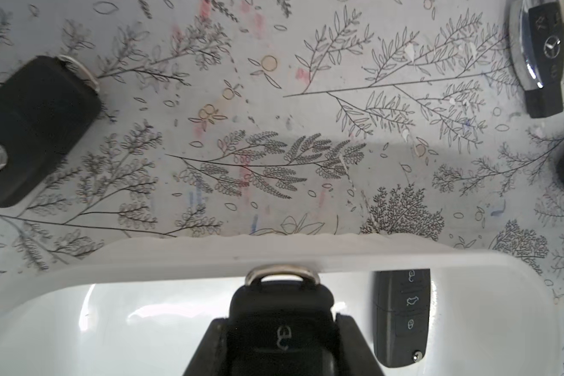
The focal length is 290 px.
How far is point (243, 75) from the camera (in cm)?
15.8
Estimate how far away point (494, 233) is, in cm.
20.4
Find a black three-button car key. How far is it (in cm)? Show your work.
Pixel: (403, 286)
Endpoints: (373, 318), (428, 318)
Apparent size = 428 − 373 = 55 px
Physical size ≈ 3.4 cm
Distance = focal length × physical size ÷ apparent size = 290 × 3.4 ÷ 55 = 17.9 cm
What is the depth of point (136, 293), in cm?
15.3
